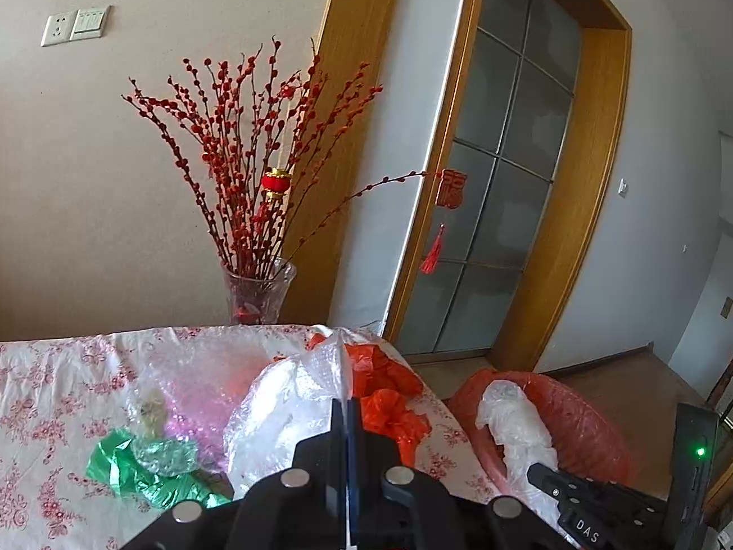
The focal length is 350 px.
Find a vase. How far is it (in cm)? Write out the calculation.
Location: (254, 301)
Edge pixels: (228, 297), (287, 289)
Span in the image = √((287 - 228)² + (297 - 289)²) = 60 px
True span ≈ 10.7 cm
Distance = focal length × true span / span in the image = 350 × 10.7 / 60 = 62.4 cm
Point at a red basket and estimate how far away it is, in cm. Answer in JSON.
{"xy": [588, 445], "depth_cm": 43.8}
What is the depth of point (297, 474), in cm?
8.0
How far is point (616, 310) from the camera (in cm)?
184.5
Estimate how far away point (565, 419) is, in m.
0.482
